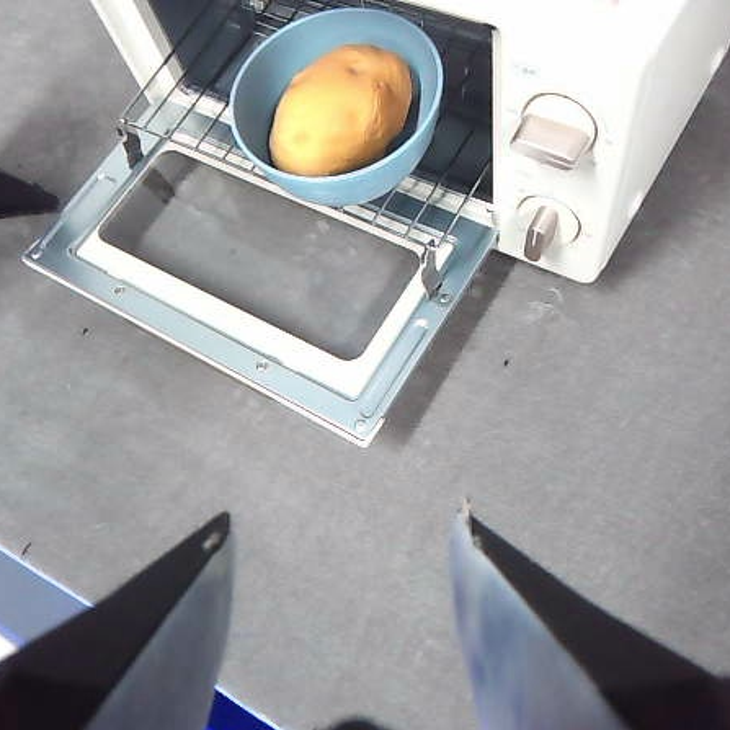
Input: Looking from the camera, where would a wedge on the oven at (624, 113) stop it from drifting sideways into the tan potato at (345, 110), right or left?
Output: left
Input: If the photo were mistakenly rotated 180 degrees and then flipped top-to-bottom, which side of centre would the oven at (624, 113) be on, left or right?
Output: left
